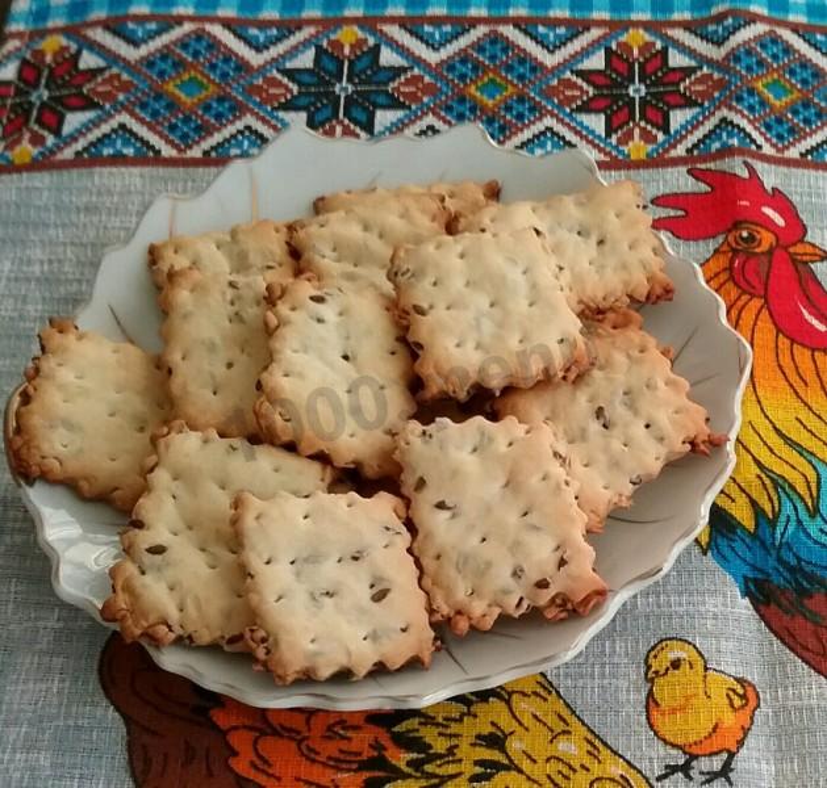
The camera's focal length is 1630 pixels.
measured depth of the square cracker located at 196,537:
0.462 m
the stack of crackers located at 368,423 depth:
0.475 m
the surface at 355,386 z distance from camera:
0.480 m
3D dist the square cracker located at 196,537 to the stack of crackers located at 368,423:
0.060 m
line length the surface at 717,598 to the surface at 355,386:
0.126 m
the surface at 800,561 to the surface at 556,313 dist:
0.108 m
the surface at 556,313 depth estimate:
0.484 m
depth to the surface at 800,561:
0.501 m
